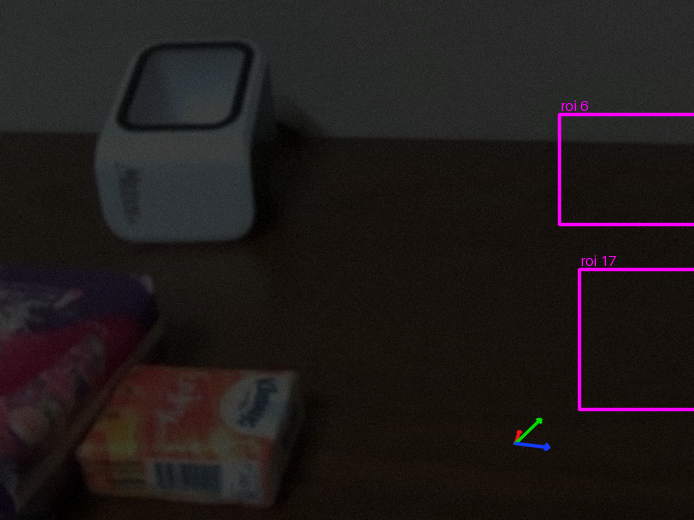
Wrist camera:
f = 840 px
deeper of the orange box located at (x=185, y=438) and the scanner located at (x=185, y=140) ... The scanner.
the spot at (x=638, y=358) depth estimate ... 14.6 inches.
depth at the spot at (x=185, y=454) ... 12.2 inches.
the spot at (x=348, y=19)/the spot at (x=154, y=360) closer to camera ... The spot at (x=154, y=360).
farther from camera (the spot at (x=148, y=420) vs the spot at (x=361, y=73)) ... The spot at (x=361, y=73).
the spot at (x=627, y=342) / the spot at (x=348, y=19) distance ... 12.5 inches.
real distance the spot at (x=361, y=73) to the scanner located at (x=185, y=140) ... 6.7 inches.
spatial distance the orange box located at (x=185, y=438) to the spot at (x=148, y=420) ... 0.7 inches.
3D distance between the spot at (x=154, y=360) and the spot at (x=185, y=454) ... 3.1 inches.
